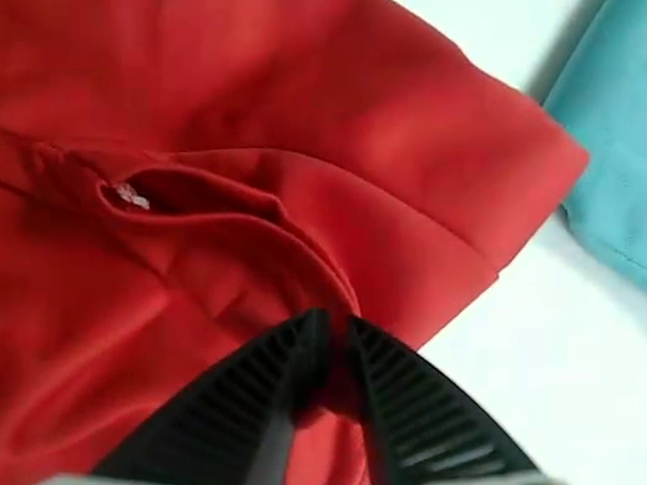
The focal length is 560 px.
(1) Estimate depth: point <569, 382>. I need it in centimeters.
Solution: Approximately 19.9 cm.
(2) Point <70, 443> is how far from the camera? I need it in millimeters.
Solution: 158 mm, roughly.
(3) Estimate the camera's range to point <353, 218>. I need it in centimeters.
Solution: Looks like 16.2 cm.
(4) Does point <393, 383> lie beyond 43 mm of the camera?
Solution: Yes
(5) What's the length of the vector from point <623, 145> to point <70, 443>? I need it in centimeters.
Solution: About 19.2 cm, straight-line.
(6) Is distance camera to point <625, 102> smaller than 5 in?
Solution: No
